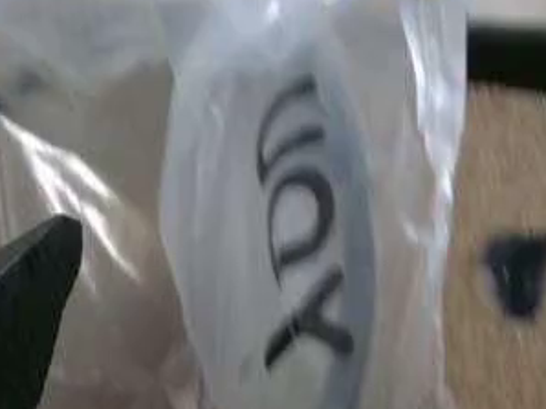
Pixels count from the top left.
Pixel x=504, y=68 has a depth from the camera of 501 millimetres.
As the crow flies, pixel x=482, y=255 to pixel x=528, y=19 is 147 millimetres.
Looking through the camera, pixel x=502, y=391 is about 383 millimetres away.
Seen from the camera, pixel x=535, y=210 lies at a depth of 439 millimetres.
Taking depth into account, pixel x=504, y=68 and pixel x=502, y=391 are 217 millimetres apart.
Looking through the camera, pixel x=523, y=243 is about 430 millimetres away.
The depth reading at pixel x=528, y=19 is 466 millimetres.
